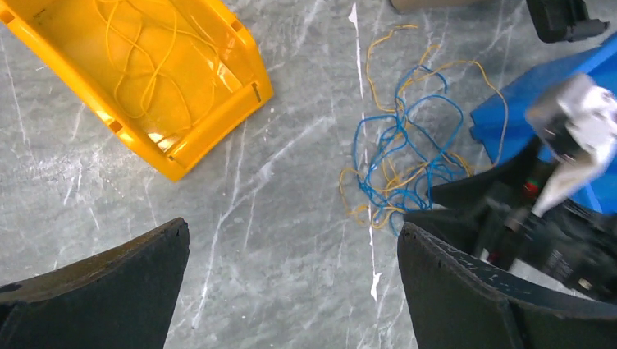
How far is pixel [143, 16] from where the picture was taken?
About 0.313 metres
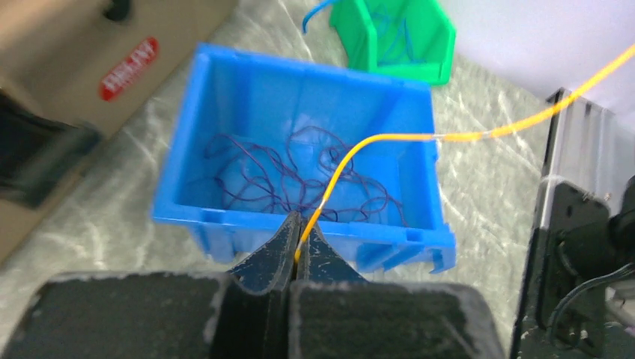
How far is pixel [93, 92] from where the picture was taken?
About 0.262 metres
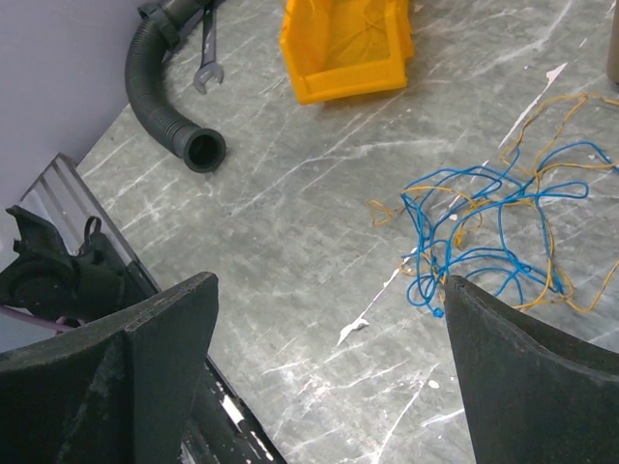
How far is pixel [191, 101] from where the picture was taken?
About 0.588 metres
